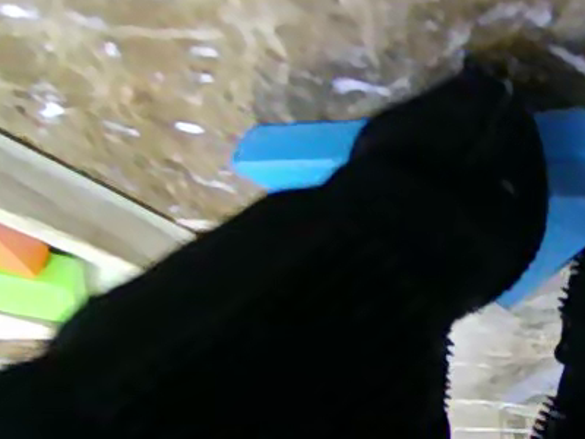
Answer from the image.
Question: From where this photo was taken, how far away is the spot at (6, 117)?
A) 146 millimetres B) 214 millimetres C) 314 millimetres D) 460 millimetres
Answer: A)

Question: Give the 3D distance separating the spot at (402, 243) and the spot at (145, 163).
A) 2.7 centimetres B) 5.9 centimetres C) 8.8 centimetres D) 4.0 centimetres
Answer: C)

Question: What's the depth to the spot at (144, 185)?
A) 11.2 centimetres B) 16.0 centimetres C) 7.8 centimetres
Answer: B)

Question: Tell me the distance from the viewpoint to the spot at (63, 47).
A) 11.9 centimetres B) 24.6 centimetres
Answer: A)

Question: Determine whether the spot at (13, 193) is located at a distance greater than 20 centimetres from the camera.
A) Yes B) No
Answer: B)

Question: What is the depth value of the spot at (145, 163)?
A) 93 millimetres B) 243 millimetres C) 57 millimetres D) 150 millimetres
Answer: D)

